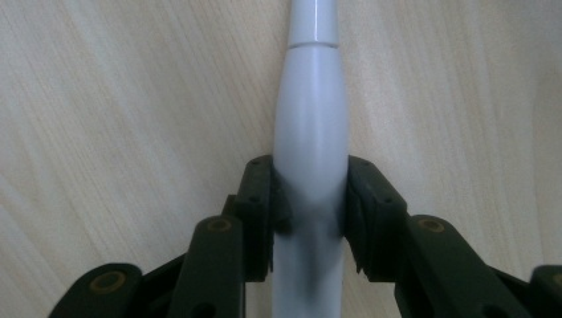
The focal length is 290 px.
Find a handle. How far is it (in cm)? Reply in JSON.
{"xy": [312, 125], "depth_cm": 8.0}
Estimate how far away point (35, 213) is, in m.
0.115
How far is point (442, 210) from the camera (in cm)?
12.0
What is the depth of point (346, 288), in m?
0.127
